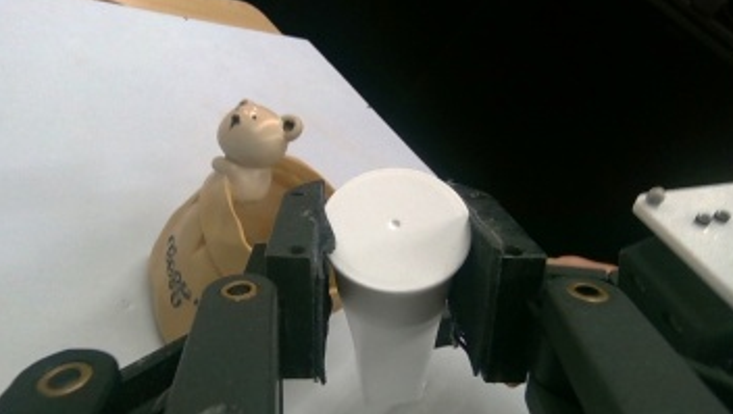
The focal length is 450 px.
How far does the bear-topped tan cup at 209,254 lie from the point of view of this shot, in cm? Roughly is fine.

16

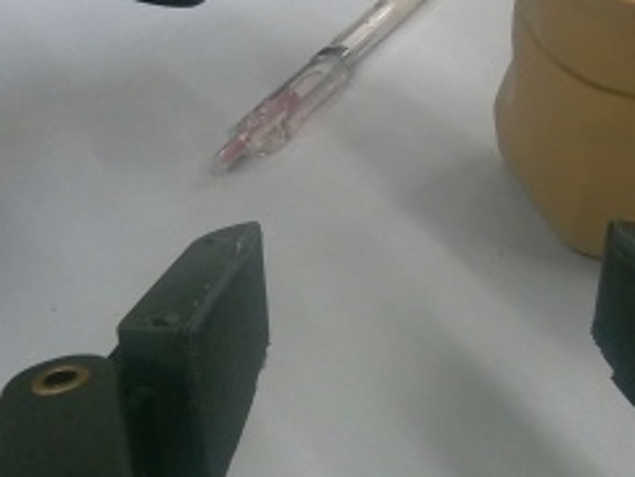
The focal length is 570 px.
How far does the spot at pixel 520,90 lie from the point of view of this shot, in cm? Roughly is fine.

13

